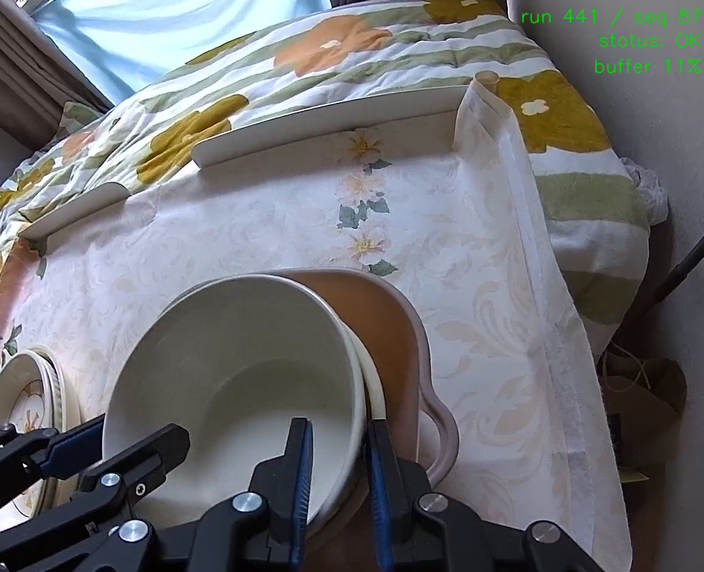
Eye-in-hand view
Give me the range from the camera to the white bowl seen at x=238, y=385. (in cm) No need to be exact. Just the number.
15
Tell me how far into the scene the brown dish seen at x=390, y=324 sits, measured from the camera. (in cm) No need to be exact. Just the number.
14
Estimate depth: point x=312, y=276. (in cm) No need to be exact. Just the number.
16
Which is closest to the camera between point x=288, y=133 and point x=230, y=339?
point x=230, y=339
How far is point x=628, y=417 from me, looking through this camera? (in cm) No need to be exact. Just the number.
54
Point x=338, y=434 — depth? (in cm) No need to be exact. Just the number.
13
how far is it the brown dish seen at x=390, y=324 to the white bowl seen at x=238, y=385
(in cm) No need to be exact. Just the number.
7
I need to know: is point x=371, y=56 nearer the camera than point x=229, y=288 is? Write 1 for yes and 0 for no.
0
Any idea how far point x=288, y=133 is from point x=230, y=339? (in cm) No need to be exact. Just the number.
21
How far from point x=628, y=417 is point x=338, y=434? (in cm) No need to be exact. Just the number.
70
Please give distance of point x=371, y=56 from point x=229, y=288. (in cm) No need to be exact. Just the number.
77
